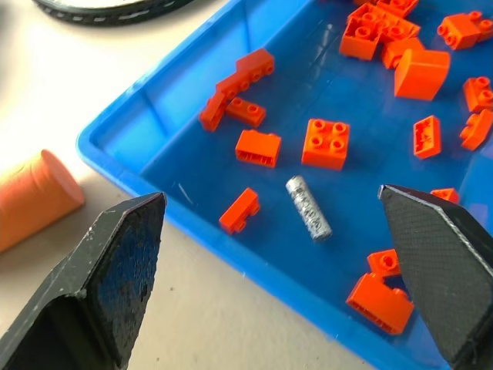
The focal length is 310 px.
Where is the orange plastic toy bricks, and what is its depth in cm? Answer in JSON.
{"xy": [325, 143], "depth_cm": 21.6}
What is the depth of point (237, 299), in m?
0.192
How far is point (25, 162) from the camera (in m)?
0.199
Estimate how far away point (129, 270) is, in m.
0.071
